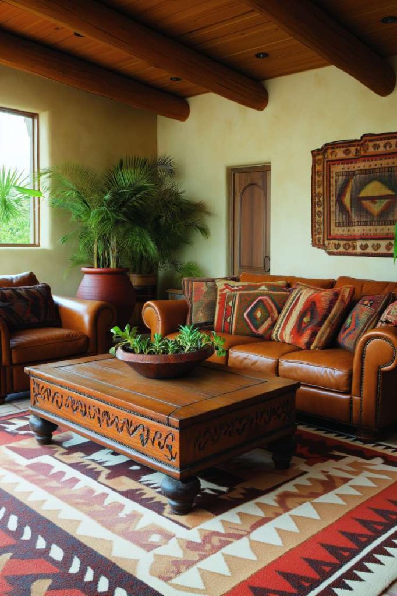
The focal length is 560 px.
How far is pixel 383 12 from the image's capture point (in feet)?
13.1

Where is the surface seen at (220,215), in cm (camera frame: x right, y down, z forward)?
(25, -92, 618)

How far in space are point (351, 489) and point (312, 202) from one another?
340 cm

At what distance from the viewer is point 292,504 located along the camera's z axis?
2365mm

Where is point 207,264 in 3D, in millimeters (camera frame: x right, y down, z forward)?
(103, -382, 6359)

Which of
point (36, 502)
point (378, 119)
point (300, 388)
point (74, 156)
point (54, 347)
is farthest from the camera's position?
point (74, 156)

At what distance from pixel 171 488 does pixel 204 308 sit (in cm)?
231

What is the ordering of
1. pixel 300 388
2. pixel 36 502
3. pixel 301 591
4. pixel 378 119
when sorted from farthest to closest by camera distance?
pixel 378 119 → pixel 300 388 → pixel 36 502 → pixel 301 591

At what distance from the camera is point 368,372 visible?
307cm

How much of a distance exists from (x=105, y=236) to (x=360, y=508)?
399 cm

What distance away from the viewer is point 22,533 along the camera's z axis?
211 cm

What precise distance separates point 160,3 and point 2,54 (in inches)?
60.2

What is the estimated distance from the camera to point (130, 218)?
5641mm

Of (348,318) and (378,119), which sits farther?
(378,119)

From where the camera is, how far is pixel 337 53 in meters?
4.19

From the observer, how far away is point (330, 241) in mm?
5277

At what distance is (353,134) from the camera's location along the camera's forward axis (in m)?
5.05

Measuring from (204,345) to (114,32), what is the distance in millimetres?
2666

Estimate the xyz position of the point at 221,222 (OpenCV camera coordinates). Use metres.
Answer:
(0.26, -0.84, 6.19)

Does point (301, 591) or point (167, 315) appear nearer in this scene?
point (301, 591)

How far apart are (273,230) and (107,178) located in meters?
1.94

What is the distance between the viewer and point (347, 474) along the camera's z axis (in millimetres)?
2666
